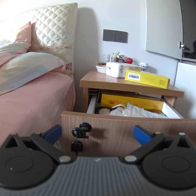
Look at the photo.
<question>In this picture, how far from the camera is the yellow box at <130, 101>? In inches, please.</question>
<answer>16.3 inches</answer>
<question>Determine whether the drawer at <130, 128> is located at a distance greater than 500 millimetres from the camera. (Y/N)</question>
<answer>N</answer>
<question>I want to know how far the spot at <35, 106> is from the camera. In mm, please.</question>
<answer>273 millimetres</answer>
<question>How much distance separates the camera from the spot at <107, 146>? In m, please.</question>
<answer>0.223 metres</answer>
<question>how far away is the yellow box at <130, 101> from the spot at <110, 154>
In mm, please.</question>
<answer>237 millimetres</answer>
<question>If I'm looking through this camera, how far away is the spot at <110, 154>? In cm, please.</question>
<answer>23.0 centimetres</answer>
